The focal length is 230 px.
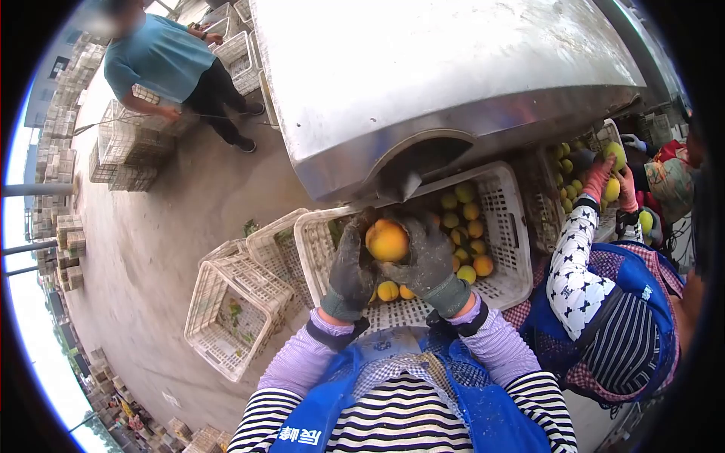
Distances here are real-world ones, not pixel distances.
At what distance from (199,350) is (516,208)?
1400 mm

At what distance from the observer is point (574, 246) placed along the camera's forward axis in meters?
0.290

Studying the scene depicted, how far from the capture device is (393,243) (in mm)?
312

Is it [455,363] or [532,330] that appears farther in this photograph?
[532,330]

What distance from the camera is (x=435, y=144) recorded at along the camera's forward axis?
380 millimetres

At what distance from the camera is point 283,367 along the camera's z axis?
30.8 centimetres

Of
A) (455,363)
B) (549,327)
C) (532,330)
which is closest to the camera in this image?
(455,363)

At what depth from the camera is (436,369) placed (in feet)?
0.802

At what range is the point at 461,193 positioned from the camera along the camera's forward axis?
0.682 m

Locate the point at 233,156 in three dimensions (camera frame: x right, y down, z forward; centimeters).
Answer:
(-93.1, -51.0, 150.6)

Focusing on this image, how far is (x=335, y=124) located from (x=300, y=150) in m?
0.039

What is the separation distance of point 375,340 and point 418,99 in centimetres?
40.9

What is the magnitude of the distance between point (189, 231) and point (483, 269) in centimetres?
218.3

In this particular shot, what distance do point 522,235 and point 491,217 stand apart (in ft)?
0.519

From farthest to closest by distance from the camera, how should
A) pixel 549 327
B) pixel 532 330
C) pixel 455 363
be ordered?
pixel 532 330 > pixel 549 327 > pixel 455 363

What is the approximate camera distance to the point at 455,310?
287 millimetres

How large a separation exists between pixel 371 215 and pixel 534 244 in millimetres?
662

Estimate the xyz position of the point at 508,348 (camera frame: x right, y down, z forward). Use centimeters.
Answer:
(24.2, 19.7, 27.1)

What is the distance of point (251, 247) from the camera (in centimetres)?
103.2

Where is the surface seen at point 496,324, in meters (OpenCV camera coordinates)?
(0.217, 0.156, 0.287)

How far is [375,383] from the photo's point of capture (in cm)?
22.2
